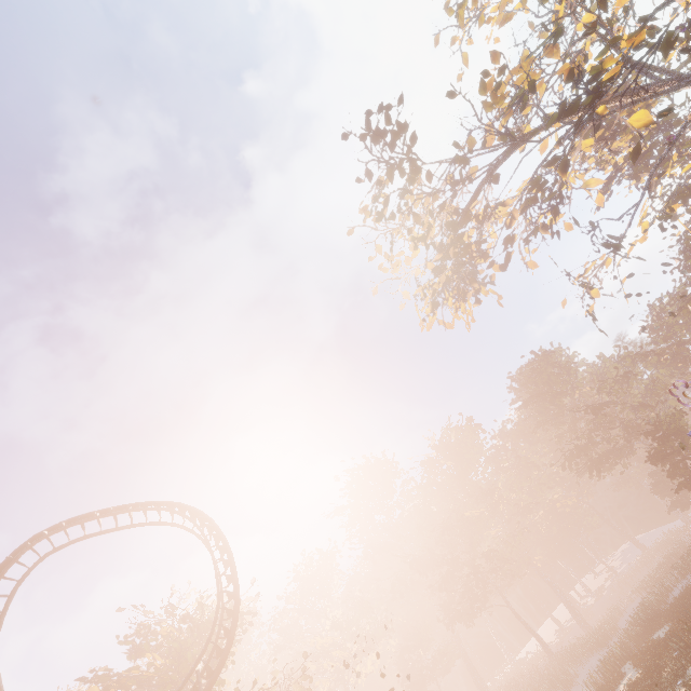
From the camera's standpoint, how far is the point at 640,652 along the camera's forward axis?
22641mm

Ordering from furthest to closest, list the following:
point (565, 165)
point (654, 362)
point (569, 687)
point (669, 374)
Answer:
point (654, 362), point (669, 374), point (569, 687), point (565, 165)

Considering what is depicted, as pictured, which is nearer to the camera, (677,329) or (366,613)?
(677,329)

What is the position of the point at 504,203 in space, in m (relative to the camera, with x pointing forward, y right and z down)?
(20.19, 9.31, -8.30)

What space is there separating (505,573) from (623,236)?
49.5 meters

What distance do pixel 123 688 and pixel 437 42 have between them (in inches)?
1705

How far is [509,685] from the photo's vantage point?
48.9 m

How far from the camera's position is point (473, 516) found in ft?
172

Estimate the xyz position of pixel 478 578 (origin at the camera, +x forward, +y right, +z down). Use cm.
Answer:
(4869, 1879, 3279)

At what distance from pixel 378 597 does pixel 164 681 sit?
44795mm

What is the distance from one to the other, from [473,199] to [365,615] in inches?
2298

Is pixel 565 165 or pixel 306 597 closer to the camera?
pixel 565 165

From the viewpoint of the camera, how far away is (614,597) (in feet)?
193

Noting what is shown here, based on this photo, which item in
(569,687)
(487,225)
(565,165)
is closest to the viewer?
(565,165)

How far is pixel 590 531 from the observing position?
73.1 m

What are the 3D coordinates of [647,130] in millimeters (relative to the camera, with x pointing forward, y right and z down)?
(34312, 29970, -21392)

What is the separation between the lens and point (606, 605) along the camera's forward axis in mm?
58875

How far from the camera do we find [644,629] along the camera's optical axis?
28312mm

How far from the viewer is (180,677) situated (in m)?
23.3

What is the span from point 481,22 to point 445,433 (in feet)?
224

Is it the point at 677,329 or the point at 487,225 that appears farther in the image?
the point at 677,329

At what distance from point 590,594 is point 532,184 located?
91607mm
